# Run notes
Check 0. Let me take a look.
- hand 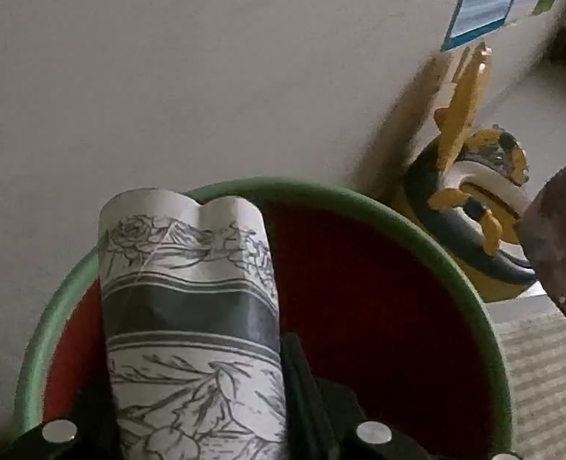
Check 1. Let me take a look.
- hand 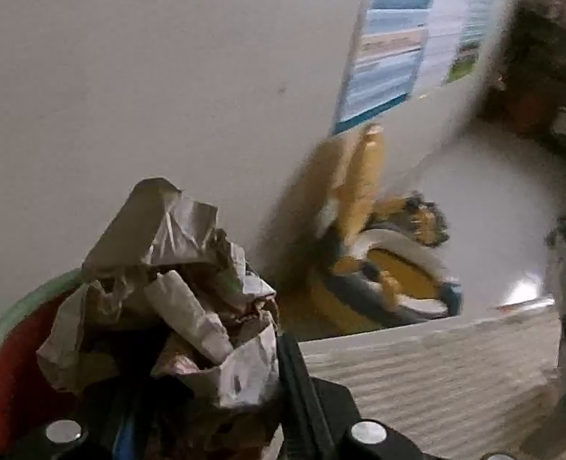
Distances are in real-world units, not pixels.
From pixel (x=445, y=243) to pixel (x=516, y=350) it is 0.944 metres.
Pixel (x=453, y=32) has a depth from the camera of 1.179 metres.
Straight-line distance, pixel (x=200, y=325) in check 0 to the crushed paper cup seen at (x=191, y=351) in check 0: 0.006 metres.
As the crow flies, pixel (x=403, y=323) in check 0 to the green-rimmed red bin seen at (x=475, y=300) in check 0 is 0.049 metres.
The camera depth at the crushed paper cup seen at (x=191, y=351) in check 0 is 0.081 metres.
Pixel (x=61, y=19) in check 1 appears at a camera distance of 0.293 metres.
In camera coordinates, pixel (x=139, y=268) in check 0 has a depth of 0.093 metres.
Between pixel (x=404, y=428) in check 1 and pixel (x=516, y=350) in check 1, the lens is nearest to pixel (x=404, y=428) in check 1.
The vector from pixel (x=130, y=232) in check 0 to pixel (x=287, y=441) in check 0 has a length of 0.057 metres.
